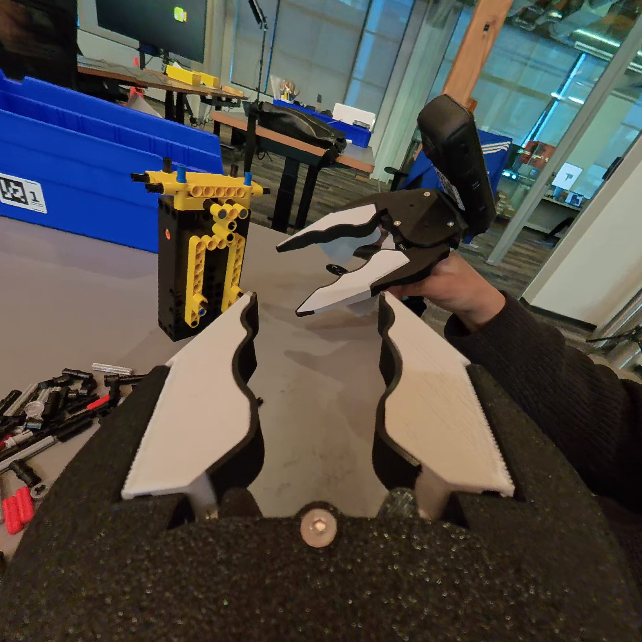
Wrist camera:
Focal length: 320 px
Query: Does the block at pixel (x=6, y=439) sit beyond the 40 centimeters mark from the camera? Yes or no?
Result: no
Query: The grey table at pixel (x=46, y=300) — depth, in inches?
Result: About 9.7 inches from the camera.
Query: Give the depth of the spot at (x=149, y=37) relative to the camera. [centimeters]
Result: Roughly 475.8 centimeters from the viewpoint.
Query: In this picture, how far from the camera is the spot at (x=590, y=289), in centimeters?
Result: The depth is 251.7 centimeters.
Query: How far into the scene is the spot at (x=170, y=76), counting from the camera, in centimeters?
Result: 342.1 centimeters.
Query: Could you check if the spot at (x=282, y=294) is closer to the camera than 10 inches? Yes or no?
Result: no
